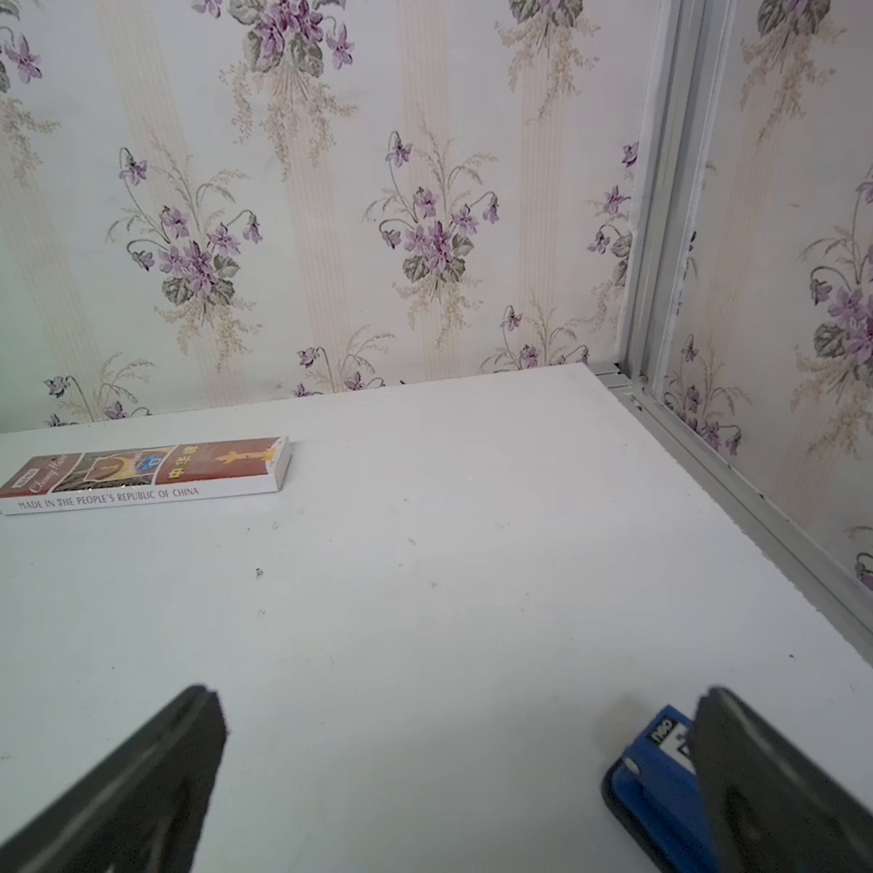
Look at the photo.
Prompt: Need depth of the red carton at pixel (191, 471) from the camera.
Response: ~13.9 in

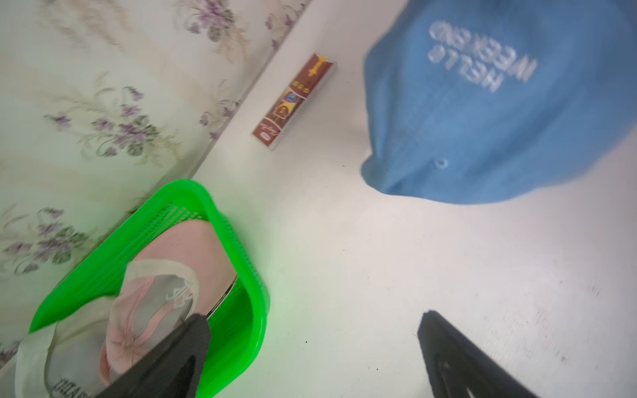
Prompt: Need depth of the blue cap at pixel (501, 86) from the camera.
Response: ~3.7 in

